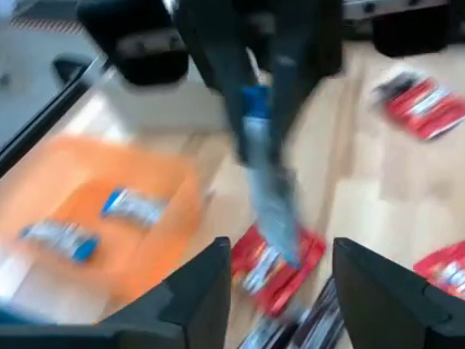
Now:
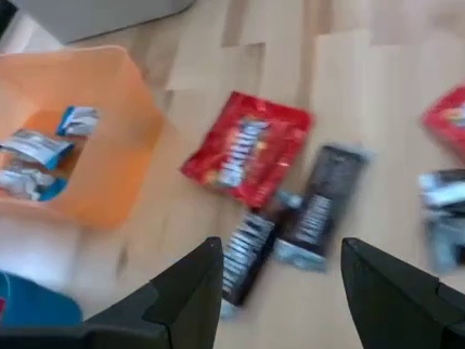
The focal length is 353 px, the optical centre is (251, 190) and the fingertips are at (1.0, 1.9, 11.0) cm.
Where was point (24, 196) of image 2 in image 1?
[58, 251]
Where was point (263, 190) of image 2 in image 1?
[279, 301]
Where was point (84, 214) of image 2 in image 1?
[124, 288]
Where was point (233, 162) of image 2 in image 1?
[256, 272]
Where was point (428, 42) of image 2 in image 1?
[423, 207]
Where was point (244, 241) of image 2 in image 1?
[256, 343]
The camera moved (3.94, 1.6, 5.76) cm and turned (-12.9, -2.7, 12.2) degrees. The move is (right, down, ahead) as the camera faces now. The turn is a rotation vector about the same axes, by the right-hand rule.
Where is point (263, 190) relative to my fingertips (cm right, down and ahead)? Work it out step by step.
Match in image 1: (279, 301)
Lens distortion: small
Without the rotation = (279, 301) rotated by (12.9, 2.7, -12.2) degrees = (308, 209)
Shift in x = 308 - 263 = 45 px
Pixels from centre = 308 - 251 = 57 px
Depth = (focal length × move right - pixels from centre × move ahead) / shift = (353 × 3.94 - 57 × 5.76) / 45 = (1390.82 - 328.32) / 45 = 1062.5 / 45 = 23.6 cm
Right of the camera = (x - centre x) × depth / focal length = (263 - 251) × 23.6 / 353 = 0.8 cm
Down from the camera = (y - centre y) × depth / focal length = (190 - 190) × 23.6 / 353 = 0.0 cm
From the fingertips = (right, down, depth) - fingertips = (0.8, 0.0, 23.6) - (1.0, 1.9, 11.0) = (-0.2, -1.9, 12.6) cm
Between the fingers? no
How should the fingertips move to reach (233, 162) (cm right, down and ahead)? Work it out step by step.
Match in image 1: (256, 272)
Lens distortion: small
Without the rotation = (256, 272) rotated by (12.9, 2.7, -12.2) degrees = (281, 187)
Shift in x = 281 - 233 = 48 px
Pixels from centre = 281 - 251 = 30 px
Depth = (focal length × move right - pixels from centre × move ahead) / shift = (353 × 3.94 - 30 × 5.76) / 48 = (1390.82 - 172.8) / 48 = 1218.02 / 48 = 25.4 cm
Right of the camera = (x - centre x) × depth / focal length = (233 - 251) × 25.4 / 353 = -1.3 cm
Down from the camera = (y - centre y) × depth / focal length = (162 - 190) × 25.4 / 353 = -2.0 cm
From the fingertips = (right, down, depth) - fingertips = (-1.3, -2.0, 25.4) - (1.0, 1.9, 11.0) = (-2.3, -3.9, 14.4) cm
Between the fingers? no
